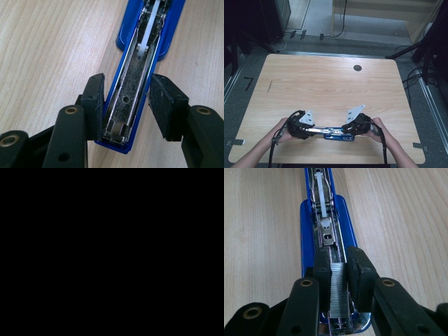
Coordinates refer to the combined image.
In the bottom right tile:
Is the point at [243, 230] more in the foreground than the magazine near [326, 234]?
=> No.
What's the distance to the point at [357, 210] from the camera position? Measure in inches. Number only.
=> 6.6
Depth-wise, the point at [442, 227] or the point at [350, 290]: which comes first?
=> point at [350, 290]
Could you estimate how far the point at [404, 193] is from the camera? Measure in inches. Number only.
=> 6.8
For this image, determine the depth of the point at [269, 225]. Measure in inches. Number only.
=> 6.4
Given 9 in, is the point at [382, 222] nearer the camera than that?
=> Yes.
